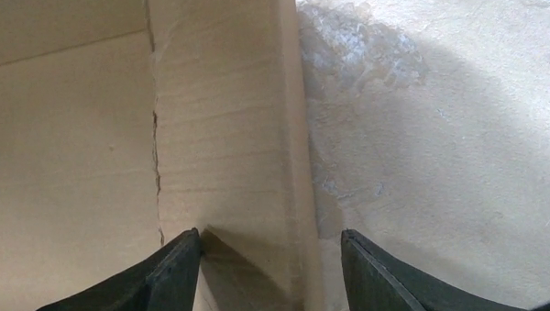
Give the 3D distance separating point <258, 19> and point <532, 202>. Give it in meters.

Approx. 0.140 meters

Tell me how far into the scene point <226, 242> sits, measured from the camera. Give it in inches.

Approx. 5.4 inches

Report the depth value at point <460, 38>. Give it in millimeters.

Approx. 187 millimeters

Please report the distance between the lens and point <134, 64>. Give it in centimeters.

Approx. 23.4 centimeters

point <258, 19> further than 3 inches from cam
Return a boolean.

True

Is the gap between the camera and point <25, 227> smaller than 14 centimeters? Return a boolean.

False

